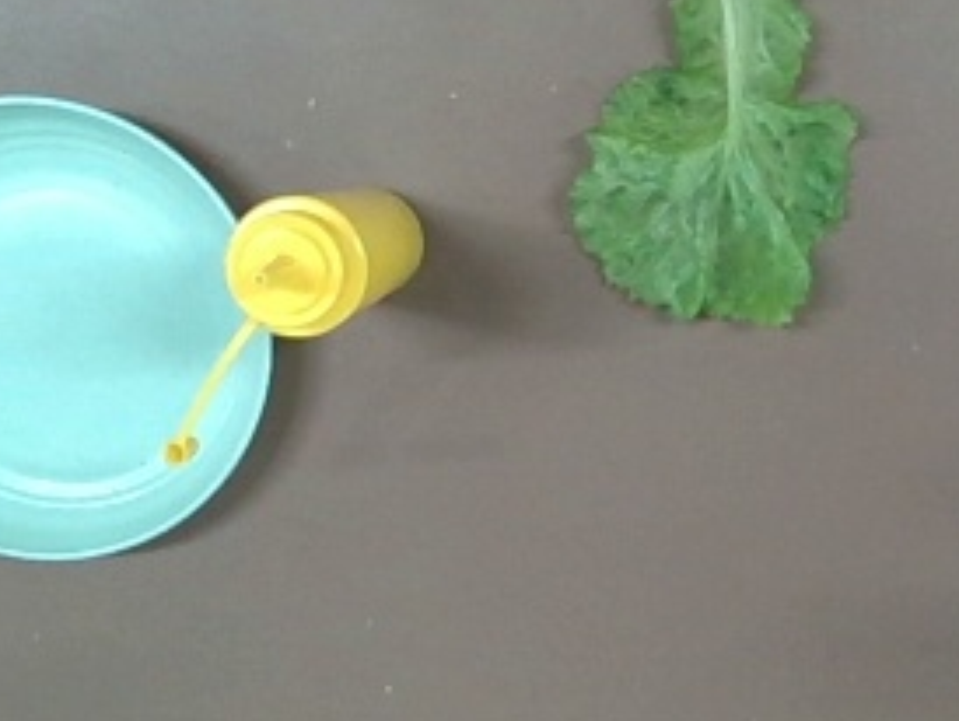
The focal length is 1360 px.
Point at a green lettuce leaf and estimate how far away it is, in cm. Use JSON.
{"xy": [708, 194], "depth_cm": 57.9}
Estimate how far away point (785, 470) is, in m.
0.61
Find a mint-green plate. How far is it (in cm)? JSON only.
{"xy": [22, 313], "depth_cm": 58.9}
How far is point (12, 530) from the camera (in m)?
0.59
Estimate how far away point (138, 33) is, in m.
0.58
